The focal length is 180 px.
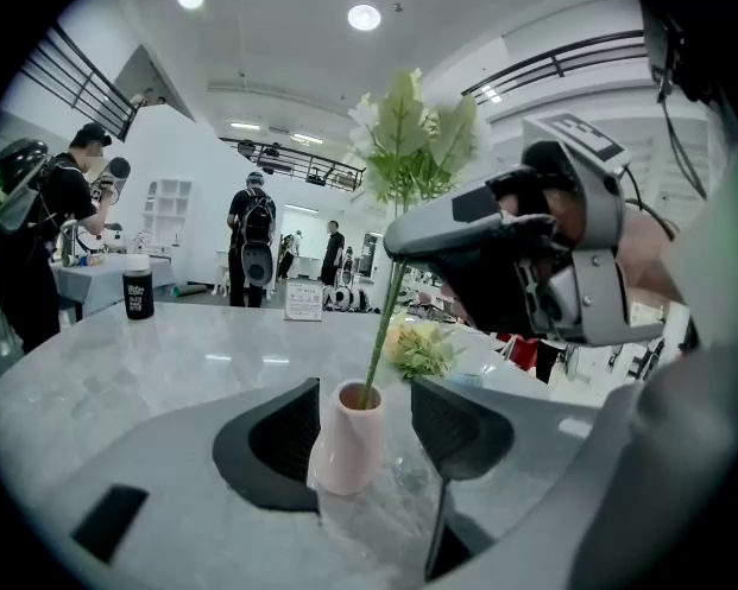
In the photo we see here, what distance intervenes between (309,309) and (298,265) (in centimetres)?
474.6

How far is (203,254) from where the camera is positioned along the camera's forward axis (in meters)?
2.38

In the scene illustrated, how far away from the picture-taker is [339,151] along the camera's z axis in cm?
478.7

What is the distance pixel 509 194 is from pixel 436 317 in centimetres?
238.4

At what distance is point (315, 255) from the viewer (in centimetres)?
499.9

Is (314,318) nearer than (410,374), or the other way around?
(410,374)

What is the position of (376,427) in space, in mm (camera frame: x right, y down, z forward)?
(5, 95, 112)

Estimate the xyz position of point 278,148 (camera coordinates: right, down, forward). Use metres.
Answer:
(-2.341, -3.795, 3.561)

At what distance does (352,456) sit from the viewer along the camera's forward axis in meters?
0.11

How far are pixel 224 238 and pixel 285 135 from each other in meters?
4.06

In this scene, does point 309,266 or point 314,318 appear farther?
point 309,266

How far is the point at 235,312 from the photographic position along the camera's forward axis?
481 mm

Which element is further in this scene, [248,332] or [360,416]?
[248,332]

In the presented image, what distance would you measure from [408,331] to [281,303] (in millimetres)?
2863

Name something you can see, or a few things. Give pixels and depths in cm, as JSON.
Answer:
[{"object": "tilted pink vase", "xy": [346, 449], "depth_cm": 11.0}]

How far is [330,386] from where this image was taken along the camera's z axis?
11.45 inches

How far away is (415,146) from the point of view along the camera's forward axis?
12.3 cm

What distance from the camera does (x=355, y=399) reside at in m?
0.13
